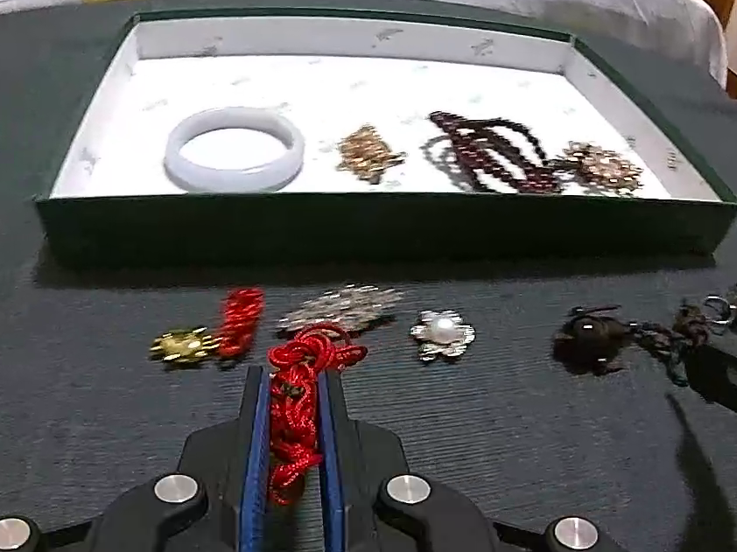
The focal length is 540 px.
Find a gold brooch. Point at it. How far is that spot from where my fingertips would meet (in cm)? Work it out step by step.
Where the fingertips would meet: pixel (294, 394), depth ≈ 13.1 cm
Gold brooch: pixel (189, 345), depth ≈ 17.6 cm
Forward = object depth - fingertip depth = 17.6 - 13.1 = 4.5 cm
Right of the fingertips ≈ -3.5 cm
Down from the fingertips ≈ -0.4 cm
Straight-line distance = √(forward² + right² + down²) = √(4.5² + (-3.5)² + (-0.4)²) = 5.7 cm
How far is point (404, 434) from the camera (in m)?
0.160
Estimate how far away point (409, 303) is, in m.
0.200
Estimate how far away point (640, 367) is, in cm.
17.8
